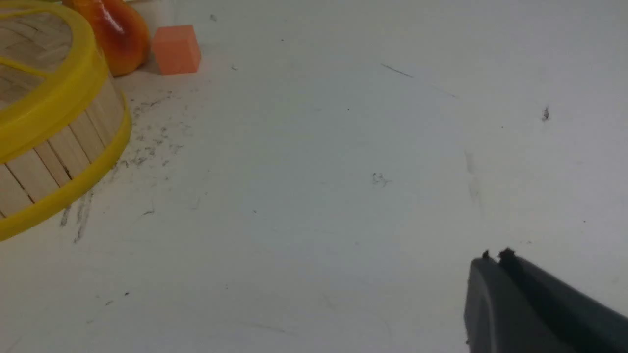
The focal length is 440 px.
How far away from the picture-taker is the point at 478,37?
461mm

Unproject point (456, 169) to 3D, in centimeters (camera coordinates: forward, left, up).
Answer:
(32.2, -10.3, 0.8)

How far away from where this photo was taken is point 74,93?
31.0 cm

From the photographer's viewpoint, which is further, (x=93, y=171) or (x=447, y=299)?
(x=93, y=171)

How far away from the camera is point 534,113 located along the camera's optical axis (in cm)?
36.2

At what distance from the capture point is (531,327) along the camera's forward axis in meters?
0.09

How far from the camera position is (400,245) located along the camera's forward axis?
0.28m

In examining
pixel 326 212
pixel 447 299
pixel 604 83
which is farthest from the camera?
pixel 604 83

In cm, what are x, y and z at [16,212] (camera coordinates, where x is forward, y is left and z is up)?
(30.2, 20.2, -2.2)

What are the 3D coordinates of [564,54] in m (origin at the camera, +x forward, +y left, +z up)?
(0.423, -0.237, 0.119)

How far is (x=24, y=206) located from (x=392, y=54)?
1.130ft

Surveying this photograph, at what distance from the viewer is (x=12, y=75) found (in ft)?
0.98

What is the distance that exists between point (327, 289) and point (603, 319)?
0.601 feet

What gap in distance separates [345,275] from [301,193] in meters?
0.08

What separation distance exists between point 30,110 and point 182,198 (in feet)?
0.36

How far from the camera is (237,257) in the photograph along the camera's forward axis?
11.06 inches

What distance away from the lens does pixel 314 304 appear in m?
0.25

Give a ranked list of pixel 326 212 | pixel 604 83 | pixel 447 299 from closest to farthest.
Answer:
pixel 447 299 → pixel 326 212 → pixel 604 83

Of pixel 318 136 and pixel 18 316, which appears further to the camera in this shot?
pixel 318 136

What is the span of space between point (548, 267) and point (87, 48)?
0.34 metres

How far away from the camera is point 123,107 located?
1.259 feet

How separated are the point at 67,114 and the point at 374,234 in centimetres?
22.4
